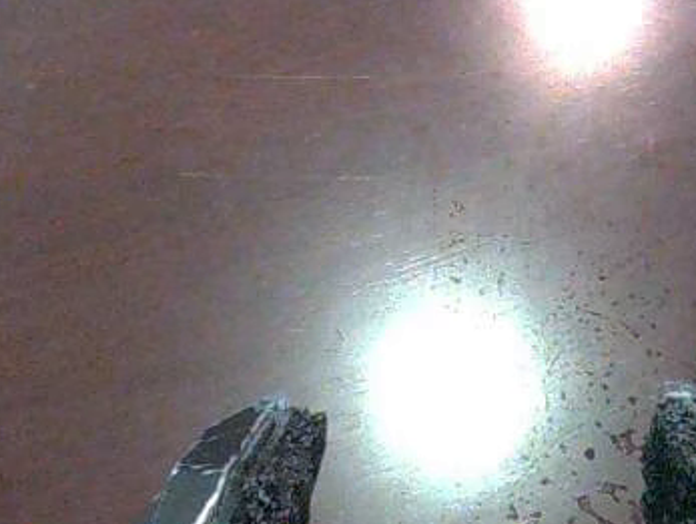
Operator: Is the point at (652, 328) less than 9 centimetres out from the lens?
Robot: No
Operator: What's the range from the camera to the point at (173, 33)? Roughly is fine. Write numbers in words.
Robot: Twenty-four centimetres
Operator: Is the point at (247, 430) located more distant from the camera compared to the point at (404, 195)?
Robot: No
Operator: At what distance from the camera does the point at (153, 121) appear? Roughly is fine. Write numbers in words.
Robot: Twenty-two centimetres
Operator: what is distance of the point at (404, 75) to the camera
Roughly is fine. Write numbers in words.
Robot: Twenty-two centimetres
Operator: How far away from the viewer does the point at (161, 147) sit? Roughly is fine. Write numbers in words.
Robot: Twenty-one centimetres
